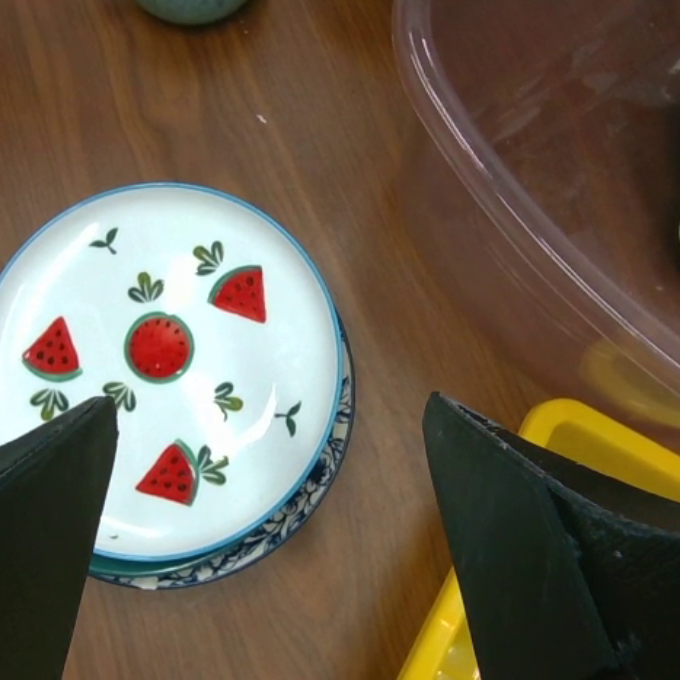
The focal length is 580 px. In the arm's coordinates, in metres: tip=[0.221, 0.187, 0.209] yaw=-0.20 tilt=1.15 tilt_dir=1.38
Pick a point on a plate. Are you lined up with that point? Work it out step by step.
Plate: at (163, 297)
Going straight down, the gripper lands at: (277, 453)
Error right in the image ≈ -0.065 m
Error up in the image ≈ 0.088 m
Image right, in the arm's axes = (cos(yaw), sin(yaw)) = (cos(-0.20), sin(-0.20)) = (0.980, -0.199)
Image up, in the arm's axes = (-sin(yaw), cos(yaw)) = (0.199, 0.980)
Move = error right × image right + error up × image up = -0.065 × (0.980, -0.199) + 0.088 × (0.199, 0.980) = (-0.046, 0.099) m
New position = tip + move = (0.221, 0.187) + (-0.046, 0.099) = (0.175, 0.286) m
Length of the move = √((-0.046)² + 0.099²) = 0.109 m
Lined up (within 0.02 m)? 0.109 ≥ 0.02, so no
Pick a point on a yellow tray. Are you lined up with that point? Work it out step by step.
Yellow tray: at (574, 431)
Going straight down, the gripper lands at: (277, 453)
Error right in the image ≈ 0.150 m
Error up in the image ≈ 0.010 m
Image right, in the arm's axes = (cos(yaw), sin(yaw)) = (cos(-0.20), sin(-0.20)) = (0.980, -0.199)
Image up, in the arm's axes = (-sin(yaw), cos(yaw)) = (0.199, 0.980)
Move = error right × image right + error up × image up = 0.150 × (0.980, -0.199) + 0.010 × (0.199, 0.980) = (0.149, -0.020) m
New position = tip + move = (0.221, 0.187) + (0.149, -0.020) = (0.370, 0.167) m
Length of the move = √(0.149² + (-0.020)²) = 0.150 m
Lined up (within 0.02 m)? 0.150 ≥ 0.02, so no
